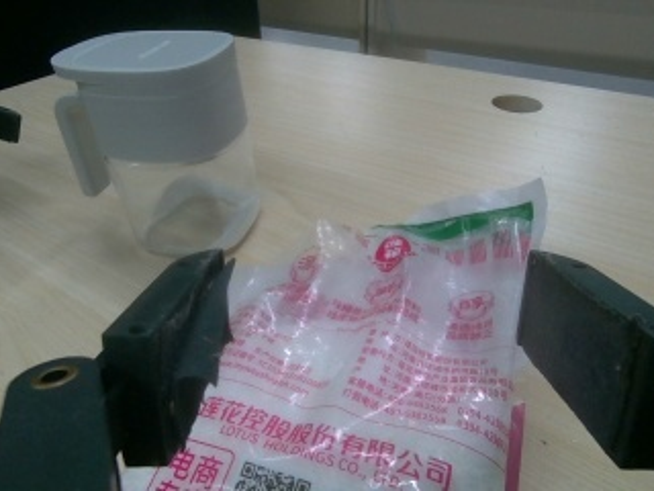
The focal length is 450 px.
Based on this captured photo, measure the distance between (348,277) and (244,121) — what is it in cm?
13.7

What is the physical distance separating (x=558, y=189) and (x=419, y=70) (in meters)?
0.285

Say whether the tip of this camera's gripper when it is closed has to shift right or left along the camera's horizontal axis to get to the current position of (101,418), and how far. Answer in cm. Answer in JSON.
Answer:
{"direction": "left", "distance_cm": 3.8}

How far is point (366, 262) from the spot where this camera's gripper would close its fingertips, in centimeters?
9.1

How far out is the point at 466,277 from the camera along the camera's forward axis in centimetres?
18.7

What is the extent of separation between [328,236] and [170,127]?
0.340 feet

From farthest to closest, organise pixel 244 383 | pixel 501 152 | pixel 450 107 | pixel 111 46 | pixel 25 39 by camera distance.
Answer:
pixel 25 39 → pixel 450 107 → pixel 501 152 → pixel 111 46 → pixel 244 383

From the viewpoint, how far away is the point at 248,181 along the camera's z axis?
0.294 m

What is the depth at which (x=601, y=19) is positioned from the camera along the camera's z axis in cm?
141.2

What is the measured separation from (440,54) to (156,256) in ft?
6.181

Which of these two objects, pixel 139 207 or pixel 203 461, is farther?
pixel 139 207

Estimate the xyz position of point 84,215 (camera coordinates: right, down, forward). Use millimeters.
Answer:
(-175, -21, 322)

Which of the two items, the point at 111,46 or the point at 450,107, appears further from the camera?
the point at 450,107

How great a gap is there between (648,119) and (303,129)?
323mm

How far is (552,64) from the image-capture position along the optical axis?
62.74 inches

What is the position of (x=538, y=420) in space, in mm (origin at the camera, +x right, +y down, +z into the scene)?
(88, 73, 183)

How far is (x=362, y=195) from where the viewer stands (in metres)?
0.326

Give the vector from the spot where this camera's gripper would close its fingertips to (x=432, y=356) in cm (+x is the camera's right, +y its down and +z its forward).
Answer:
(2.6, 3.1, 3.9)

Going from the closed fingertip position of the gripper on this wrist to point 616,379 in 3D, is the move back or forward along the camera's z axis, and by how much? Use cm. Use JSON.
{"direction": "back", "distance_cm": 4.3}

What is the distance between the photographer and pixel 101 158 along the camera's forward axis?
0.270m

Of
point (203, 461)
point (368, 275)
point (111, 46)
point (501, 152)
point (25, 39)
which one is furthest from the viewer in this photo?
point (25, 39)

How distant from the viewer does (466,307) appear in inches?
6.79

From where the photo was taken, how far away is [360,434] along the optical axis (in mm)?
131

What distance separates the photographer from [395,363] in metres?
0.153

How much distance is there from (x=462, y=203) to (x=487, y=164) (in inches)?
5.42

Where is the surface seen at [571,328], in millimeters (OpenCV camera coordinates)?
(45, 15, 81)

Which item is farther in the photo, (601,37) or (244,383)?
(601,37)
